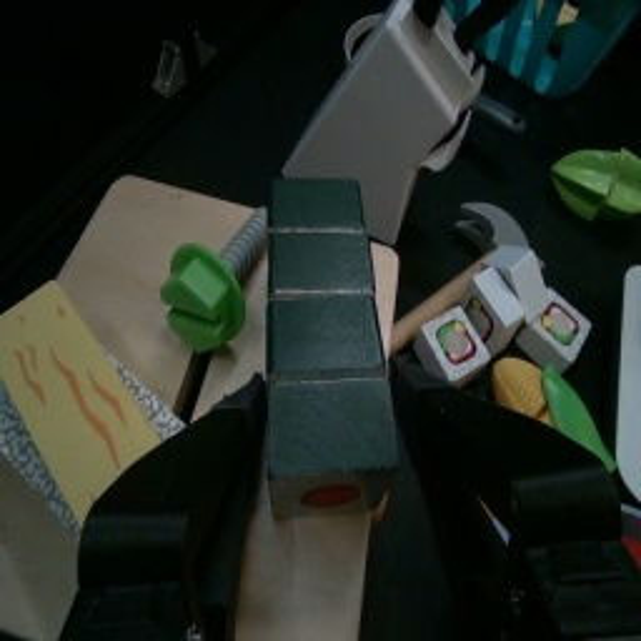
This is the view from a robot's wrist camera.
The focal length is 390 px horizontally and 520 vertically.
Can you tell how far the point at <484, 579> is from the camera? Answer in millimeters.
101 mm
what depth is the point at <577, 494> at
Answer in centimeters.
7.3 cm
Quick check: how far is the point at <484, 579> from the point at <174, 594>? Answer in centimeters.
7.7 cm
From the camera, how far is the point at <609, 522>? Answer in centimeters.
7.3 cm
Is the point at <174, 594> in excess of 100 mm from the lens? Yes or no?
no
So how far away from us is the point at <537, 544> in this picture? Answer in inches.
2.8 in
